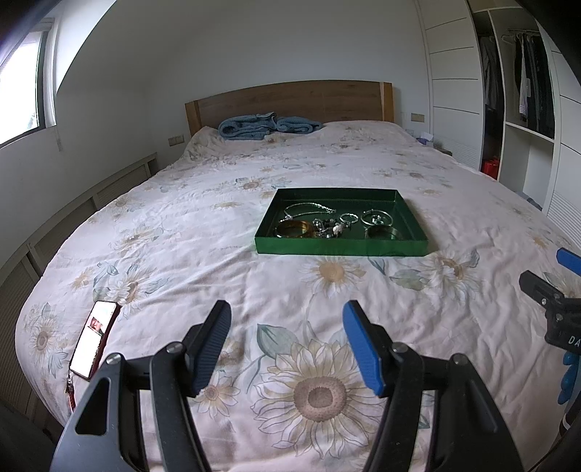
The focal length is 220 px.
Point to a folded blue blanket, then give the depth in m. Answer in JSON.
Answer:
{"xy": [269, 126], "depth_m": 1.439}

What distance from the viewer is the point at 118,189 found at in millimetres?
1343

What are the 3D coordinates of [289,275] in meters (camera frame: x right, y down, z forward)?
(0.003, 0.046, 0.336)

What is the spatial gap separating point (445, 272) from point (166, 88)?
7.777 ft

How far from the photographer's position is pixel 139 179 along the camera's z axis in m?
1.61

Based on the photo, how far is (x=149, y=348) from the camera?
23.8cm

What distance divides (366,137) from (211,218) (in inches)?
49.17

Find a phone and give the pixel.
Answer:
[95,338]

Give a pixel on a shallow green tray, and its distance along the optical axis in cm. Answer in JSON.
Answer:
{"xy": [341, 249], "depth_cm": 35.5}

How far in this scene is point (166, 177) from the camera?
1.04 meters

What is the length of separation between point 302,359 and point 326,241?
0.629 feet

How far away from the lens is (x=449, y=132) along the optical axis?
4.822 ft

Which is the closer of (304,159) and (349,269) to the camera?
(349,269)

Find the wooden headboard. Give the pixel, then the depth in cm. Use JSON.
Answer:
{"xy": [291, 100], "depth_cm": 159.1}

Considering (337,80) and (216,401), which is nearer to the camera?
(216,401)

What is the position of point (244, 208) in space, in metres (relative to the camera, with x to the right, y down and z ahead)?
(-0.107, -0.090, 0.546)

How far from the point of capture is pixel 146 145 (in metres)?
1.66

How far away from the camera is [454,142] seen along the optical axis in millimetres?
1438

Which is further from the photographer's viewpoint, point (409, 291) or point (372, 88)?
point (372, 88)

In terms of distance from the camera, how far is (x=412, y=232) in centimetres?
38.9

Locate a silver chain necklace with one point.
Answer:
(309, 209)

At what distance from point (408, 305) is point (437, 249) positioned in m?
0.16

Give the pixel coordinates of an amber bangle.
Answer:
(294,230)
